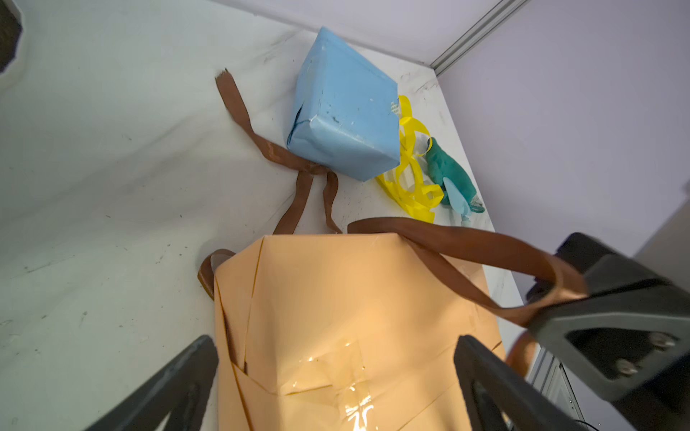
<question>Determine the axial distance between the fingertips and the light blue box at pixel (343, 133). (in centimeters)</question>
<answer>The light blue box at pixel (343, 133): 21.9 centimeters.</answer>
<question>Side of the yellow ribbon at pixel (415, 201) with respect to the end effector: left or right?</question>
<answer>Right, no doubt.</answer>
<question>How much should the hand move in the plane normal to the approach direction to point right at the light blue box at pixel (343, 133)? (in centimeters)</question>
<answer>You'd move 0.4 centimeters to the right and 3.9 centimeters up.</answer>
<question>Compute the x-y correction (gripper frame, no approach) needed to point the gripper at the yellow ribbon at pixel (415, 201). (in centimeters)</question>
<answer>To line the gripper up with the yellow ribbon at pixel (415, 201) in its own frame, it should move 13.3 centimeters to the right and 8.7 centimeters down.</answer>
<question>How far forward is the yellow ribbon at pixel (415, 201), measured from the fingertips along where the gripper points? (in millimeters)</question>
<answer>That'd be 324 millimeters.</answer>
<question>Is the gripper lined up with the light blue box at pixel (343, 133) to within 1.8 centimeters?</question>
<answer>nope</answer>
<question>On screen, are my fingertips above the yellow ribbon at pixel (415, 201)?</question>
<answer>Nope.</answer>
